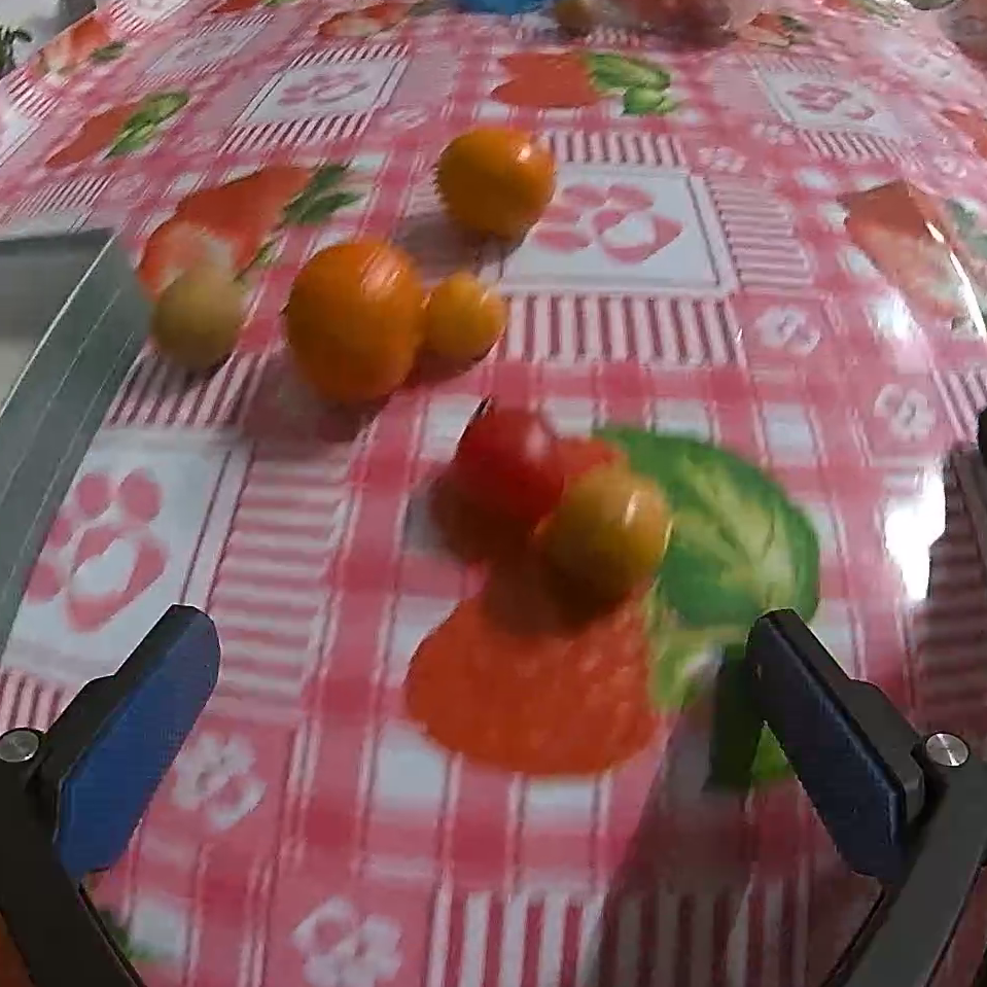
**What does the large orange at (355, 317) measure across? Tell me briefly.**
Somewhere near 0.031 m.

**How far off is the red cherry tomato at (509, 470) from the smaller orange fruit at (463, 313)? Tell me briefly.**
Close to 0.047 m.

